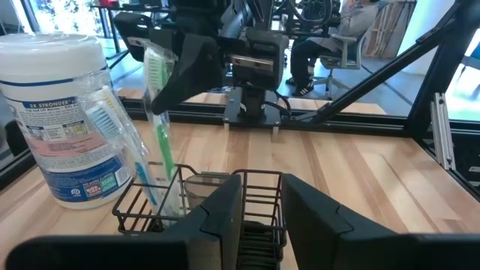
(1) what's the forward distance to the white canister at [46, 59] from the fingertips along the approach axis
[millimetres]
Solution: It's 146 mm.
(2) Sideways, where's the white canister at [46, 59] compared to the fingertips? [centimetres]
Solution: Estimate: 20 cm left.
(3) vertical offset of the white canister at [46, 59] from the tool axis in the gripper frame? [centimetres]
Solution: You'd move 5 cm up.
